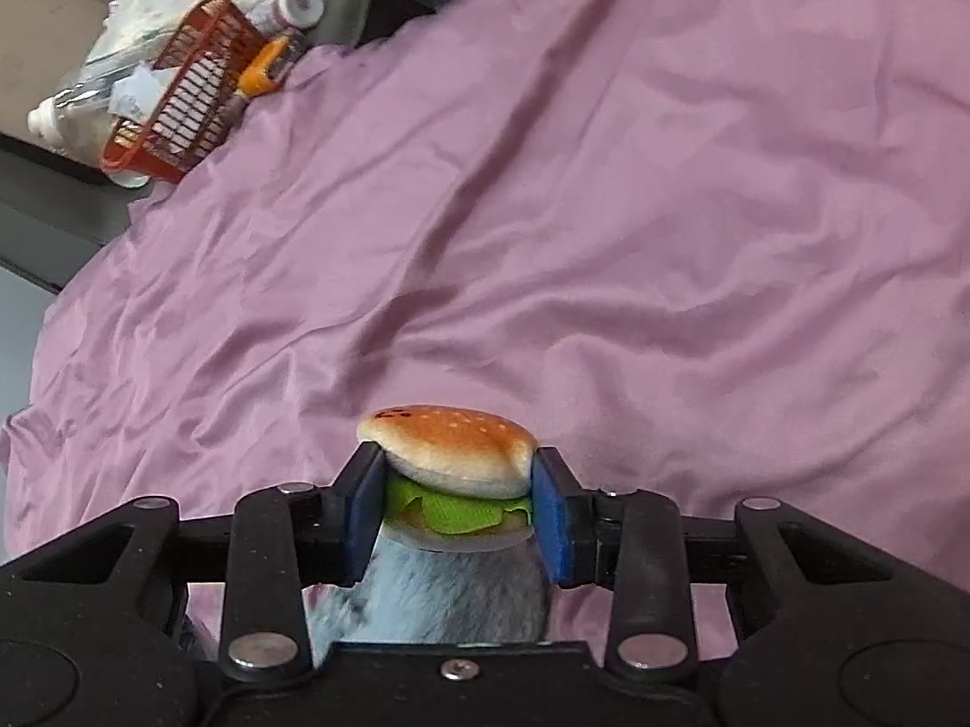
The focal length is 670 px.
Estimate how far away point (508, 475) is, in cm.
13.3
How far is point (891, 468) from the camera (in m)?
0.17
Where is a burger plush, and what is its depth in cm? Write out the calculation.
Pixel: (458, 485)
Opposite edges: (441, 551), (448, 407)
Size in the image = √((448 − 441)² + (551 − 407)²) = 144 px
Real size ≈ 3.1 cm
Distance from the camera = focal length × real size ÷ size in the image = 670 × 3.1 ÷ 144 = 14.4 cm
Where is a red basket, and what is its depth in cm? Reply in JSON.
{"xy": [216, 40], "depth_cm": 57.4}
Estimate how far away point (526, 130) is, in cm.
32.1
